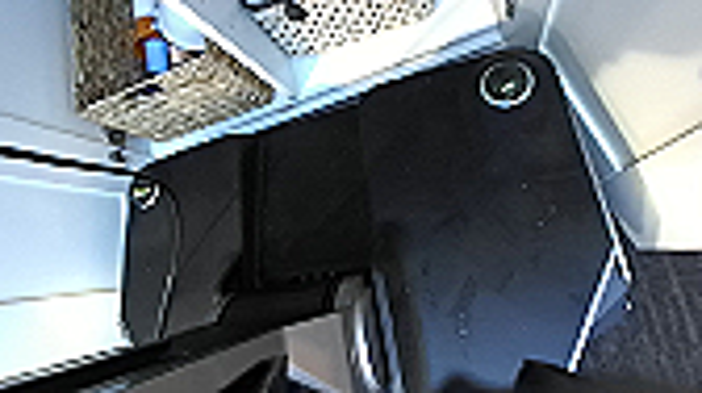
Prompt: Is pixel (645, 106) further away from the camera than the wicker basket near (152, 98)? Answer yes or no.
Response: no

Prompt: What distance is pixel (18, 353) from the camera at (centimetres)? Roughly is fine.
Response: 53 centimetres

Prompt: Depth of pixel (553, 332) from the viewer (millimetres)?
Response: 343 millimetres

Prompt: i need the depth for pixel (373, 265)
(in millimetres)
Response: 388 millimetres

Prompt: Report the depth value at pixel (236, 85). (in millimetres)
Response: 657 millimetres

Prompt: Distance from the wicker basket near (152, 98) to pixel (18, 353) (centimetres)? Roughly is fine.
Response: 44 centimetres

